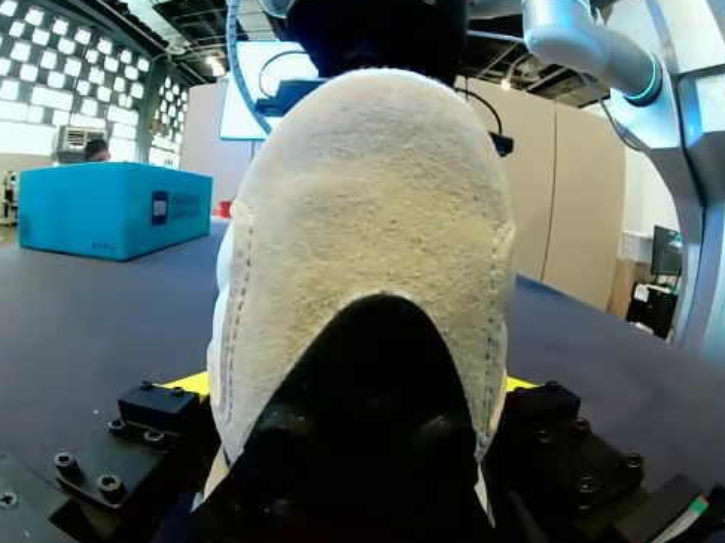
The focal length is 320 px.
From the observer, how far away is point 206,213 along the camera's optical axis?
65.1cm

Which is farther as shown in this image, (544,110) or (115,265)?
(544,110)

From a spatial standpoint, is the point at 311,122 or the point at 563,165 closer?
the point at 311,122

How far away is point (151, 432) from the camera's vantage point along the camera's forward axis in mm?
53

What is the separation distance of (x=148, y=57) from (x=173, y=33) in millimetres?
1124

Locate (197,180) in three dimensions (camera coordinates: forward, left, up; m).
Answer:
(0.577, 0.347, 0.187)

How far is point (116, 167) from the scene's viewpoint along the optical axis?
0.312 meters

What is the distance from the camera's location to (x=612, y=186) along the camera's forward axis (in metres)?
2.063

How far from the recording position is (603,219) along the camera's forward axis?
2135 millimetres

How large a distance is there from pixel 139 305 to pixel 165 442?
22.6cm

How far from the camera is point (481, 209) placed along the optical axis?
62mm

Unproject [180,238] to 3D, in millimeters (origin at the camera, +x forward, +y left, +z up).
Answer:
(529, 347, 58)

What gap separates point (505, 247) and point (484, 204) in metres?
0.010

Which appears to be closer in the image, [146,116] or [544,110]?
[544,110]

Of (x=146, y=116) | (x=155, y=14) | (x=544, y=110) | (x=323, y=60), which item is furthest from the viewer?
(x=146, y=116)

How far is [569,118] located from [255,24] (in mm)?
4683

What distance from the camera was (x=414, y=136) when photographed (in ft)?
0.189

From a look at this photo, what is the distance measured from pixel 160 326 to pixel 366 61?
21.6 cm

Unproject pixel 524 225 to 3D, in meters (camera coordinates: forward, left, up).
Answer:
(2.175, -1.250, 0.336)

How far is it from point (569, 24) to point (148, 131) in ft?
21.488

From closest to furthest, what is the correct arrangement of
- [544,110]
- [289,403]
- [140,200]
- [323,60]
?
[289,403] → [323,60] → [140,200] → [544,110]

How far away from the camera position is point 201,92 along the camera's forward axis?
190.7 cm

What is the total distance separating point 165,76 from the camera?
15.001ft
